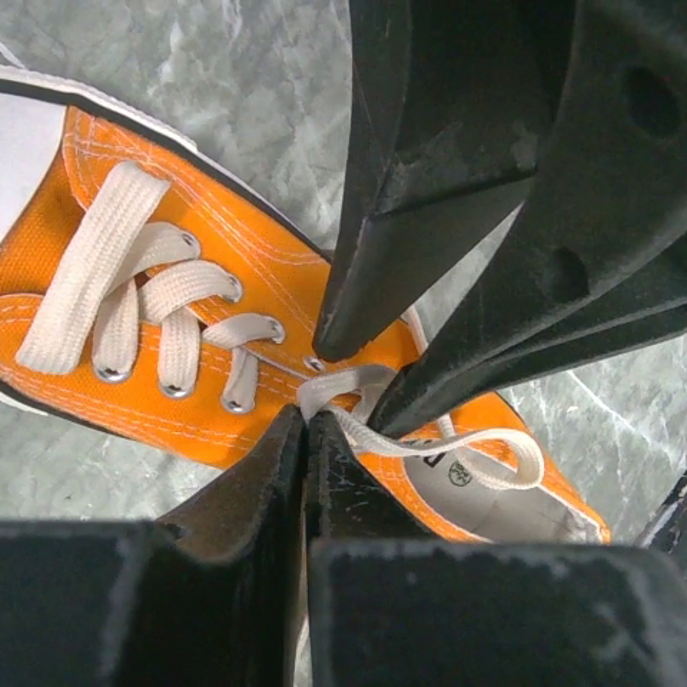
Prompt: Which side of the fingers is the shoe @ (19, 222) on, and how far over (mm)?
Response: Left by 69 mm

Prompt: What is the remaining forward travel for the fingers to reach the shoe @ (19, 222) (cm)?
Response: 3.3 cm

